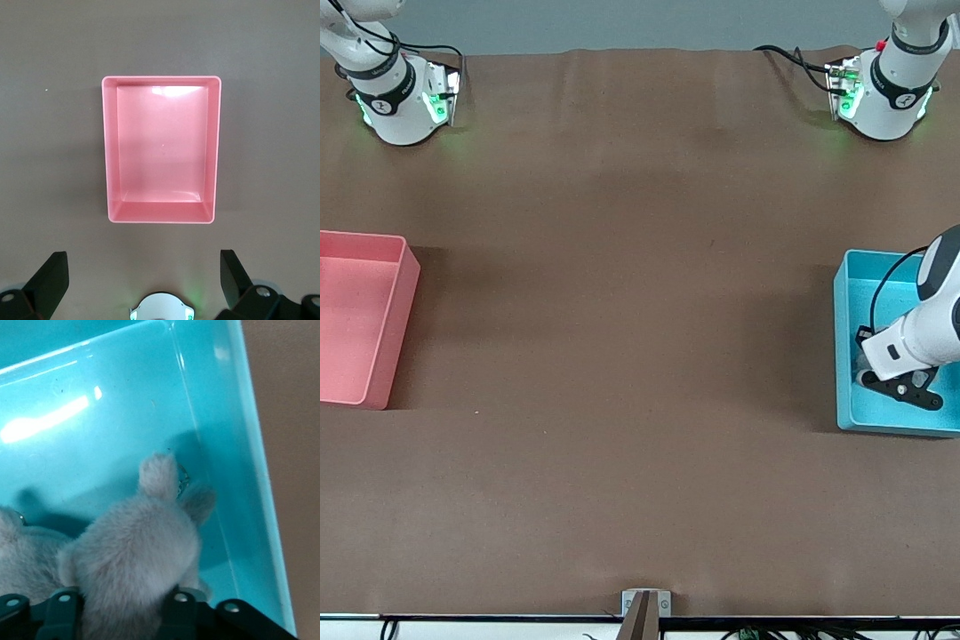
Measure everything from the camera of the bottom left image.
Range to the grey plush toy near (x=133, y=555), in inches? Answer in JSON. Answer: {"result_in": 4.6}
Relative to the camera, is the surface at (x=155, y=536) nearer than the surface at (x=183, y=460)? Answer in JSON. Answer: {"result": true}
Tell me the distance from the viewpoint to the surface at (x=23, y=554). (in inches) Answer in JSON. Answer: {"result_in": 6.9}
